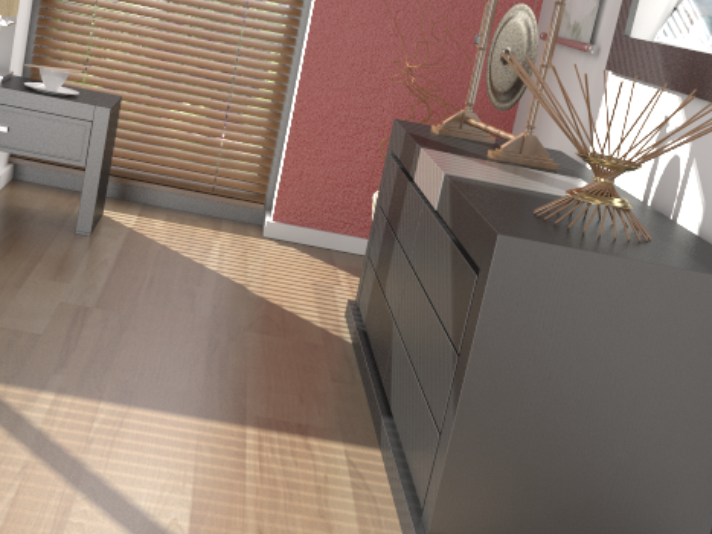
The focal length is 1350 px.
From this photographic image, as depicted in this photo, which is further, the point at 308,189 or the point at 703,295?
the point at 308,189

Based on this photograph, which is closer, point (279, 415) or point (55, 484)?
point (55, 484)

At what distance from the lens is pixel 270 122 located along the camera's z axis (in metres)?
5.09

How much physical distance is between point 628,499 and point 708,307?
0.37 m

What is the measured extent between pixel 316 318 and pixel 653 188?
112cm

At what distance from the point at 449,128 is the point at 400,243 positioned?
0.50m

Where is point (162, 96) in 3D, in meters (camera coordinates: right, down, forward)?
(-0.72, -0.63, 5.02)

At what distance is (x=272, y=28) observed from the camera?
16.4ft

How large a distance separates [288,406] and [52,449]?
0.70 m

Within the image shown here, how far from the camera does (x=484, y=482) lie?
2.37 metres

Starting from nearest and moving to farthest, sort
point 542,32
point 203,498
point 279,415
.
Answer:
point 203,498 → point 279,415 → point 542,32

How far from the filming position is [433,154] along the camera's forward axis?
10.5ft

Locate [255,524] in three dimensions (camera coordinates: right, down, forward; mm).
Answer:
(-181, 461, 2407)

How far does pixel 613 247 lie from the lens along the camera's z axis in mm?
2380

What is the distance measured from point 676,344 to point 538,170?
42.9 inches

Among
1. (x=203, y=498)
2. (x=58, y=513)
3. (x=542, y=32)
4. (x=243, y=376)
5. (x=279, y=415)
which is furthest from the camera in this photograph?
(x=542, y=32)

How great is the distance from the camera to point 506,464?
93.0 inches

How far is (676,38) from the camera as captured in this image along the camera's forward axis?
3602mm

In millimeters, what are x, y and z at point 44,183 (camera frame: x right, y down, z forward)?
(-1177, -314, 5094)

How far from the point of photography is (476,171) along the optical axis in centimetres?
305

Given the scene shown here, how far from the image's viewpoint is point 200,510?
2.42 metres

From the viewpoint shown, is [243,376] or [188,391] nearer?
[188,391]

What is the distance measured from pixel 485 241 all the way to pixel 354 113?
8.59 feet
